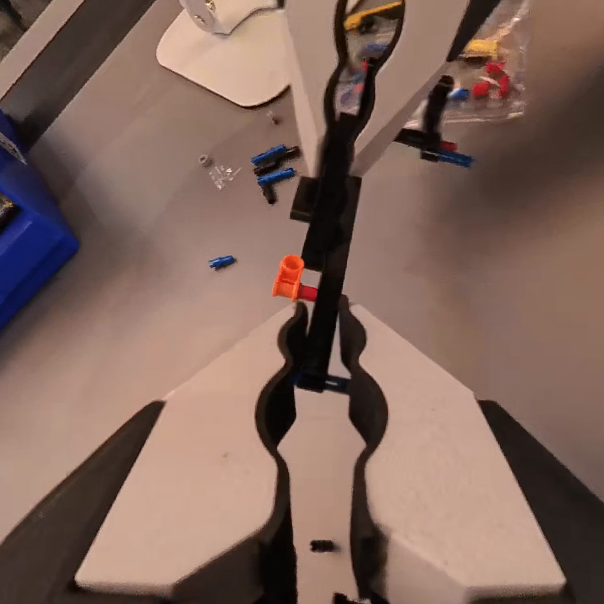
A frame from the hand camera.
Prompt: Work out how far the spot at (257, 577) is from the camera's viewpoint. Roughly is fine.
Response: about 7 centimetres

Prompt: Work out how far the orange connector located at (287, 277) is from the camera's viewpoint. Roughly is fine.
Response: about 16 centimetres

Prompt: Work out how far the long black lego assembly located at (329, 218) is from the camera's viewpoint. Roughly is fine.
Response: about 17 centimetres

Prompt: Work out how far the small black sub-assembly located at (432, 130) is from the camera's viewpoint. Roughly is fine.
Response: about 23 centimetres

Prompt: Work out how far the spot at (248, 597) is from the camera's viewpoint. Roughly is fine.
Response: about 7 centimetres

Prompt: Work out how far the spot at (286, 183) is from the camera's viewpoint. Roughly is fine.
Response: about 32 centimetres

